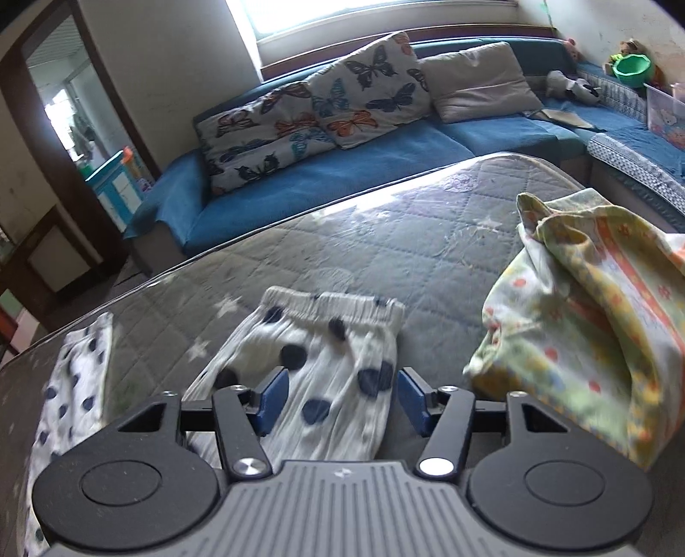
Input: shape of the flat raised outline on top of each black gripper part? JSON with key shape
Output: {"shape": "round"}
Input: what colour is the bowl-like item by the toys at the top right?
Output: It is green.
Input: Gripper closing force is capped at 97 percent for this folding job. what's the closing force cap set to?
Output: 97 percent
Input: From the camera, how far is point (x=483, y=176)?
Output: around 27.7cm
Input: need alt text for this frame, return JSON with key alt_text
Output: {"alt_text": "Gripper view of clothes laid out on a quilted surface, with a sofa and cushions behind"}
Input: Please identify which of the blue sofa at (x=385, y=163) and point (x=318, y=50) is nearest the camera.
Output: the blue sofa at (x=385, y=163)
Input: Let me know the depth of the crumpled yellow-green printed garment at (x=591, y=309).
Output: around 12.8cm
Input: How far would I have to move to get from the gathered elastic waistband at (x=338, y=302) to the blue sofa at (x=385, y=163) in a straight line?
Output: around 95.6cm
